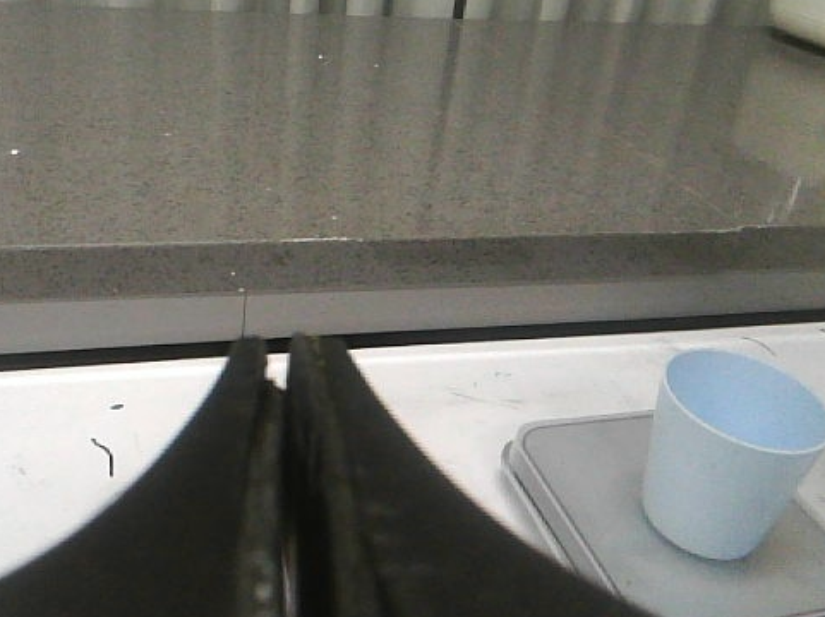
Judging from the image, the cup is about 10.0 centimeters long.
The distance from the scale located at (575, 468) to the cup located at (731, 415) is 8.7 centimeters.
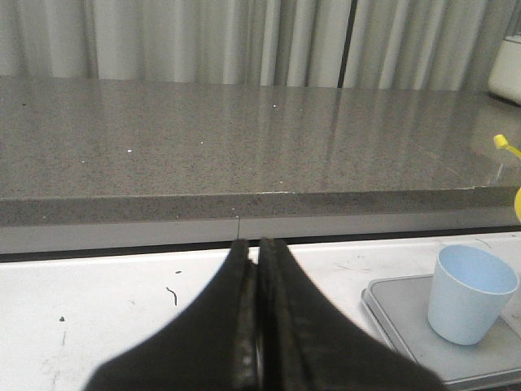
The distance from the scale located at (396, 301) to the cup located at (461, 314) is 8.5 centimeters.
